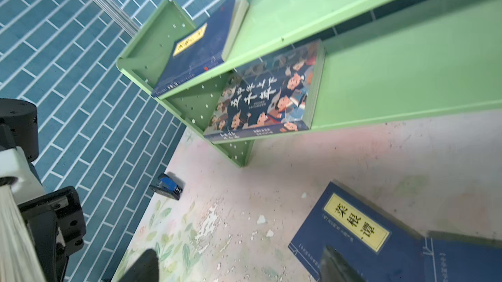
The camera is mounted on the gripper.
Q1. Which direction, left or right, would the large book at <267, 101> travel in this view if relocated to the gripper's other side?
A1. Left.

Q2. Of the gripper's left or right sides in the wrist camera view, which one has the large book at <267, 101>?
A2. Right.

